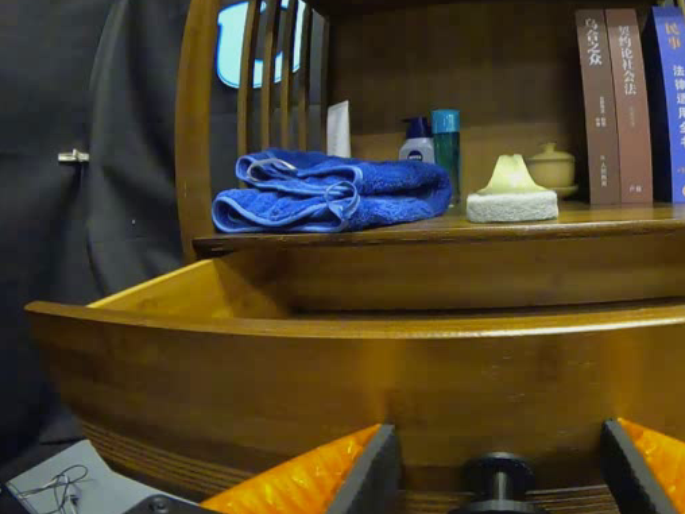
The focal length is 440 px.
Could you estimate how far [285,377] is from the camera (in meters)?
0.16

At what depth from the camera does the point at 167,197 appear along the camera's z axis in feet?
3.90

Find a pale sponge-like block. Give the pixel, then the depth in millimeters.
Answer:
(513, 205), 308 millimeters

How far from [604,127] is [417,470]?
43.4cm

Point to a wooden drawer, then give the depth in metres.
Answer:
(506, 379), 0.129 metres

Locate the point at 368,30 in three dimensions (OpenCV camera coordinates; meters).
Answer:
(0.011, -0.409, 0.624)

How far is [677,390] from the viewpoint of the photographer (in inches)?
4.32

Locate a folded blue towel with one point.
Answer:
(331,193)

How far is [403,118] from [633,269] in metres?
0.43

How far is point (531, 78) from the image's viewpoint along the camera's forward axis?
551 mm

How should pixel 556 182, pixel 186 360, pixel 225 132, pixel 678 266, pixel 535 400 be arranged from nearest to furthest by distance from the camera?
1. pixel 535 400
2. pixel 186 360
3. pixel 678 266
4. pixel 556 182
5. pixel 225 132

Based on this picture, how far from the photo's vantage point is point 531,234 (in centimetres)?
28.3

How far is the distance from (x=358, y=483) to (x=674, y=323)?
11.2 cm

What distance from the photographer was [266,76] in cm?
48.7

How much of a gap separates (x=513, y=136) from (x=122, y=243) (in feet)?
3.75

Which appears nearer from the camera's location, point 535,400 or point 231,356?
point 535,400

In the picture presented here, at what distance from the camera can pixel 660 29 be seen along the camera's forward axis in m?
0.33

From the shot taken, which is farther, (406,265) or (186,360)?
(406,265)

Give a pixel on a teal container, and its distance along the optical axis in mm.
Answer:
(447, 136), 532 mm

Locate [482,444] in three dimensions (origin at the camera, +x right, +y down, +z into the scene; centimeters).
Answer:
(4.3, 7.6, 13.6)

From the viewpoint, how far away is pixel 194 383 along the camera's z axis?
0.17m

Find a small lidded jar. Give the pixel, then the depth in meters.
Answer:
(553, 166), 0.482 meters
